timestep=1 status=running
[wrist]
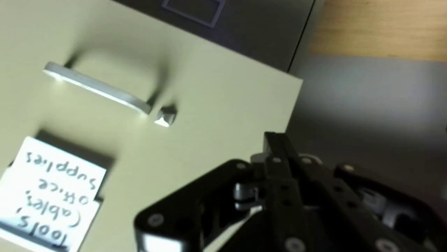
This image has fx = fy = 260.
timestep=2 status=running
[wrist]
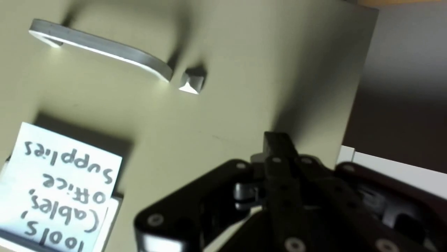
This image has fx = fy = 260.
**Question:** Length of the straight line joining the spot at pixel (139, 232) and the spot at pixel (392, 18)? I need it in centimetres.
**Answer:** 103.0 centimetres

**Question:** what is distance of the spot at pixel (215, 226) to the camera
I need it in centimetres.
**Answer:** 10.7 centimetres

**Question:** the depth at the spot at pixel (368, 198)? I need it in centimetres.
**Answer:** 11.1 centimetres

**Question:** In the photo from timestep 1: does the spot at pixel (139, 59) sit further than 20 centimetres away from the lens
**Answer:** Yes

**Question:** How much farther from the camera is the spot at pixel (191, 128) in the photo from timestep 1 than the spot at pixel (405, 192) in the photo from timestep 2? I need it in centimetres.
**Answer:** 22.3 centimetres

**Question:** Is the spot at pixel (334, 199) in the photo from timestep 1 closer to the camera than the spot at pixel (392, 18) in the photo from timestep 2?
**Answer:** Yes

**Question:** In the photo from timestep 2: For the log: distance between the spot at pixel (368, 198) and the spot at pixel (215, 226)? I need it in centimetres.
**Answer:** 6.7 centimetres

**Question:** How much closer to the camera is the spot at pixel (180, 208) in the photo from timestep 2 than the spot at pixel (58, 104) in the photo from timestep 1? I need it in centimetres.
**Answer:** 22.3 centimetres

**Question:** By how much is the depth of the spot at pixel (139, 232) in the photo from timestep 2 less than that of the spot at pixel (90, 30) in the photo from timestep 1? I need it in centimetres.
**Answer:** 24.5 centimetres

